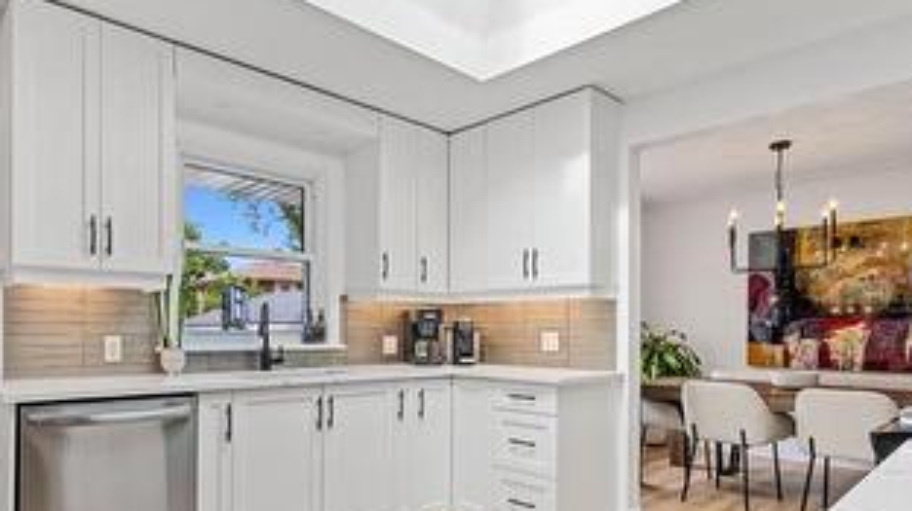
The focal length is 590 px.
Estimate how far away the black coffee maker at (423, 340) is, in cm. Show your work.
Opposite edges: (424, 307), (424, 365)
Actual size ≈ 37.2 cm
Size in pixels = 365 − 307 = 58 px
Distance from the camera = focal length × actual size ÷ size in pixels = 590 × 37.2 ÷ 58 = 378.4 cm
